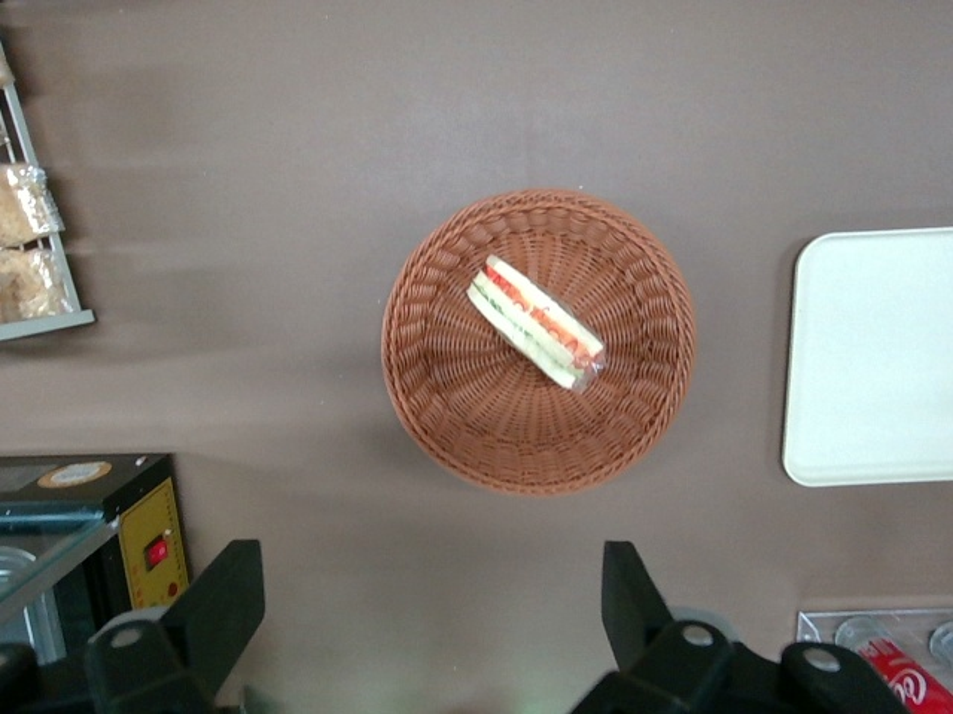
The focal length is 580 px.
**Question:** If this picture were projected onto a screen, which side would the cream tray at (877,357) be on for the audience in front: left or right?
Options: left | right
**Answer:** right

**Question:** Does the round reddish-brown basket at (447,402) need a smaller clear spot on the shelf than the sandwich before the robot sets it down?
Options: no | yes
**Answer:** no

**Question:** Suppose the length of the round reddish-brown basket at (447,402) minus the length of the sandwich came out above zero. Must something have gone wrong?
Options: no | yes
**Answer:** no

